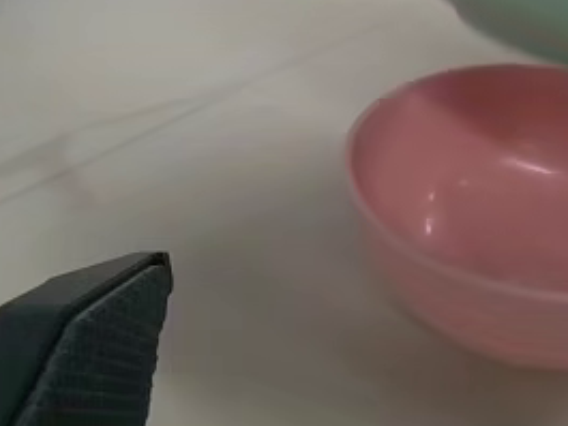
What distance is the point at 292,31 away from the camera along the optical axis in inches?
18.56

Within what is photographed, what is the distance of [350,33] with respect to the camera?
465 millimetres

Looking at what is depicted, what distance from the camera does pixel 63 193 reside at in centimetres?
35.6

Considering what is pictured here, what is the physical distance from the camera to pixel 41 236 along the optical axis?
33.3cm

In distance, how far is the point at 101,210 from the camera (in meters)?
0.34

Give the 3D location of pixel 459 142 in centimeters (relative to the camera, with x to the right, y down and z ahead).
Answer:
(6.6, -2.6, 31.0)

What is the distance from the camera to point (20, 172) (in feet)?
1.21

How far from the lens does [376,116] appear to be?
0.916 feet

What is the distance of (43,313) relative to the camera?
7.9cm

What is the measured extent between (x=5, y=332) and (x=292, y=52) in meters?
0.39

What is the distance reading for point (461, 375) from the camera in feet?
0.85

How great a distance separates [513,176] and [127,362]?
0.818 feet

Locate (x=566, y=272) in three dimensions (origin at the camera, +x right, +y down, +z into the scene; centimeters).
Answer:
(10.0, 2.1, 29.1)

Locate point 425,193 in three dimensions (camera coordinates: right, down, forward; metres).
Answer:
(0.052, -0.007, 0.304)
